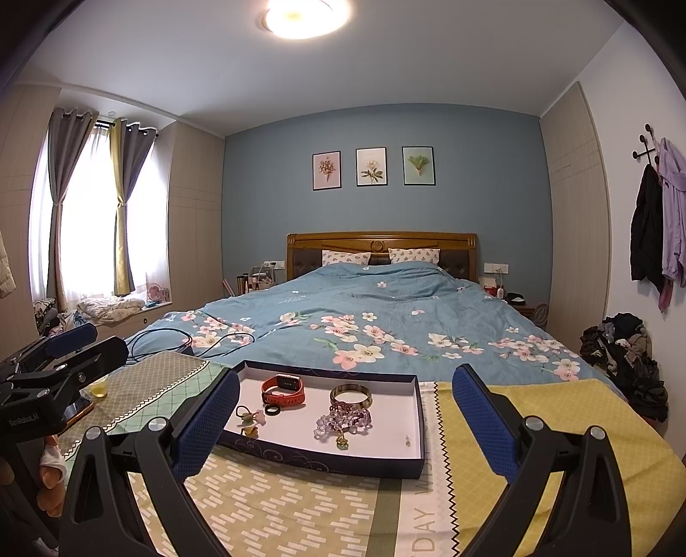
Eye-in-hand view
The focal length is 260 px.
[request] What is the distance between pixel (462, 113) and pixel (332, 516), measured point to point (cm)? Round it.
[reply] approx. 297 cm
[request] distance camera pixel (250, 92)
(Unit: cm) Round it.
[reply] approx. 176 cm
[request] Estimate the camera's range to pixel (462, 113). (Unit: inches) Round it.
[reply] approx. 78 in
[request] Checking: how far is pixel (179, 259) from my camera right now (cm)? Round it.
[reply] approx. 228 cm
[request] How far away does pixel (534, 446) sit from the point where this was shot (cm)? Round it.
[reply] approx. 5 cm
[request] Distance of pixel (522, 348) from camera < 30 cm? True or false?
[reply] false
